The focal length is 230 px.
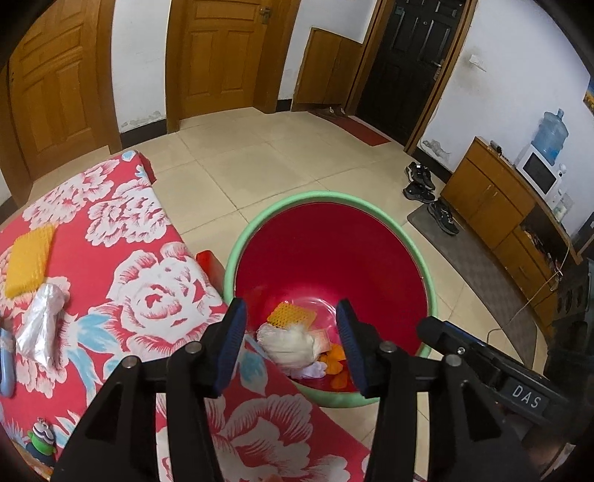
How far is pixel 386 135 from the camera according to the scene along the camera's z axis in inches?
82.91

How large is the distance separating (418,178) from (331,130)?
86.2cm

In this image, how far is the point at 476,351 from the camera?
9.0cm

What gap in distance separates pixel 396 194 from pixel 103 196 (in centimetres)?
148.5

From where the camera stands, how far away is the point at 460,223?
1310mm

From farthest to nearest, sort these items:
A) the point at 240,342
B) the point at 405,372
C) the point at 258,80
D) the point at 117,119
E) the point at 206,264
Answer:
the point at 258,80, the point at 117,119, the point at 206,264, the point at 240,342, the point at 405,372

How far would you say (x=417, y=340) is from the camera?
21.7 cm

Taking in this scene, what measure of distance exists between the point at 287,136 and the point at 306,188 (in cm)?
62.1

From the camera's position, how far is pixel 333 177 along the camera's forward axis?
130.6 centimetres

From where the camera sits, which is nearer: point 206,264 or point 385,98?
point 206,264

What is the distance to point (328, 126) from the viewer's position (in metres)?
1.854

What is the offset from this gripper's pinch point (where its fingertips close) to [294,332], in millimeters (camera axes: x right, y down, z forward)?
(0, 116, 249)

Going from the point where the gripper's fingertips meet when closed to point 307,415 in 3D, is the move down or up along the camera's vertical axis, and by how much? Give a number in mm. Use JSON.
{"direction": "down", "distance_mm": 75}

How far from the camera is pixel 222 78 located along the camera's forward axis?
1.432 metres

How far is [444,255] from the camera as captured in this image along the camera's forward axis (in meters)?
1.063

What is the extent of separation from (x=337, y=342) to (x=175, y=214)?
845mm

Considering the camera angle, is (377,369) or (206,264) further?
(206,264)

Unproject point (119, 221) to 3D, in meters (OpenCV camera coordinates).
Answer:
(-0.179, -0.025, 0.183)

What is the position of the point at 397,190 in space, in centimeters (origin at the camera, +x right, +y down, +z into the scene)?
(68.5, -36.9, 138.6)

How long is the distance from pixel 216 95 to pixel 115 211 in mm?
1862

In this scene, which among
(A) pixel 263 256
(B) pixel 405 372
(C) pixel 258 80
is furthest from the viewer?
(C) pixel 258 80

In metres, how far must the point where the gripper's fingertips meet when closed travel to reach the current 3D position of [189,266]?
0.096

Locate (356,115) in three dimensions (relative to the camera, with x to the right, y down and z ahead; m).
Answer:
(0.730, -1.517, 2.291)

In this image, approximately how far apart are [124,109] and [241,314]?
1.621 m

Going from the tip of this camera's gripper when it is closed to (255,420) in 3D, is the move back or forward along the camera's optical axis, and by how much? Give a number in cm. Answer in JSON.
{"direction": "back", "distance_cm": 1.9}

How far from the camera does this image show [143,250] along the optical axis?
17.0cm
